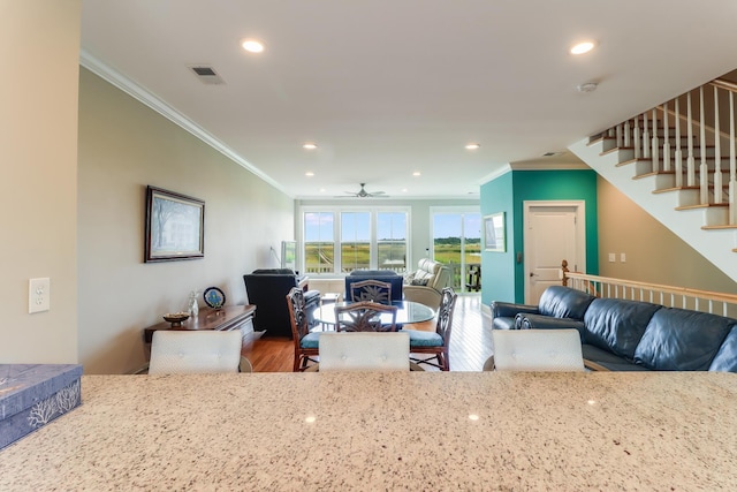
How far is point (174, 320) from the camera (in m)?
3.037
